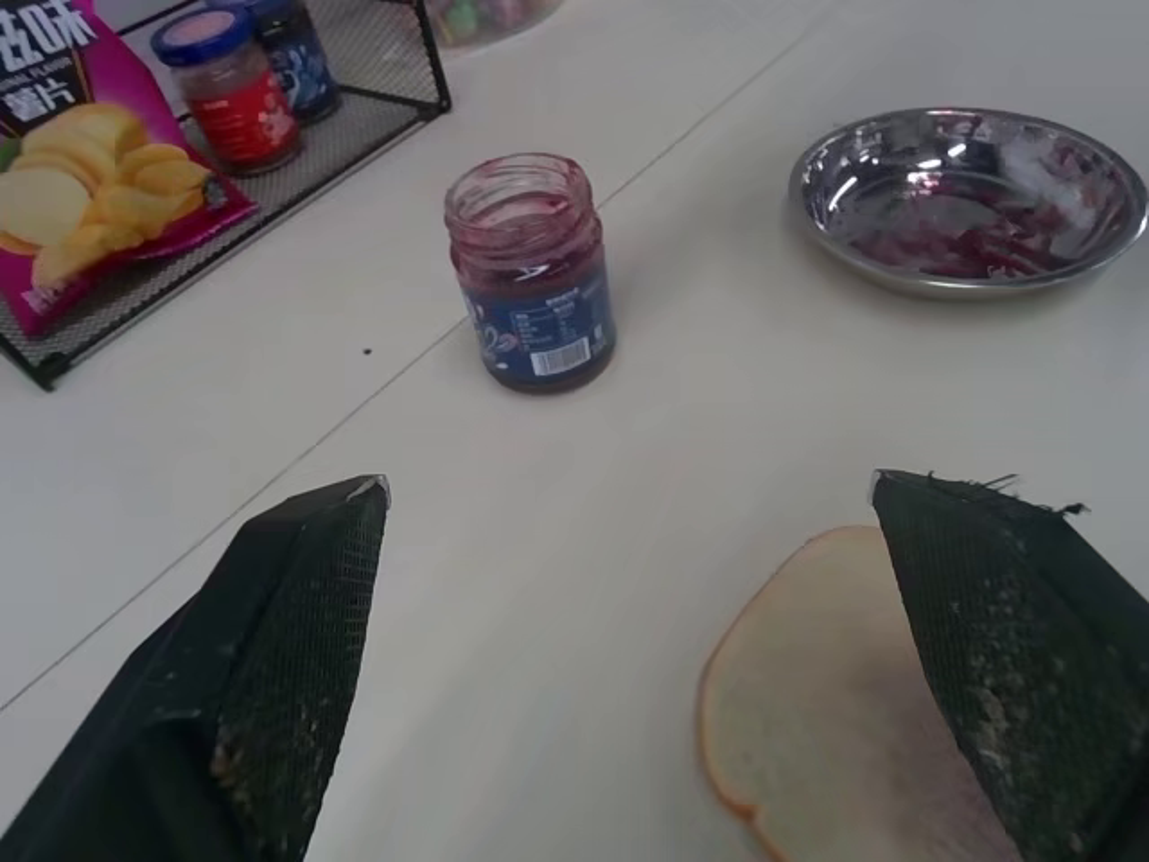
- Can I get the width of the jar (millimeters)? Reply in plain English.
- I'd put it at 53 mm.
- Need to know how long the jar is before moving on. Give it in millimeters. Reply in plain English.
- Approximately 92 mm.
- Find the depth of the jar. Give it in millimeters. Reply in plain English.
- Around 247 mm.
